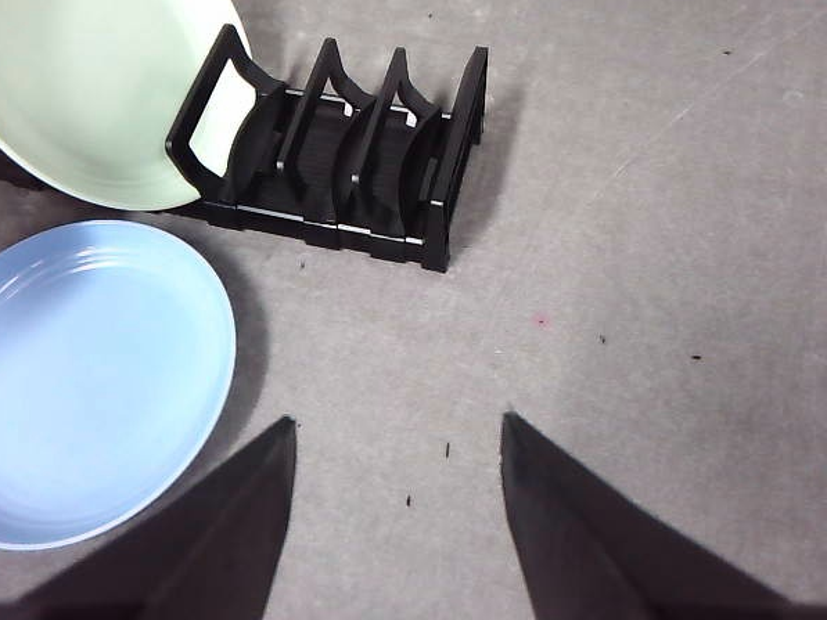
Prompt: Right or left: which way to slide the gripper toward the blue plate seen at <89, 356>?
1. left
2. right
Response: 1

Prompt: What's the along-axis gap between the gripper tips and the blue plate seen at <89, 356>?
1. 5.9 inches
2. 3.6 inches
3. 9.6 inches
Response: 3

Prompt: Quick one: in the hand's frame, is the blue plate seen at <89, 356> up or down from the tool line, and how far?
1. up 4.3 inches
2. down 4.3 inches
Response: 2

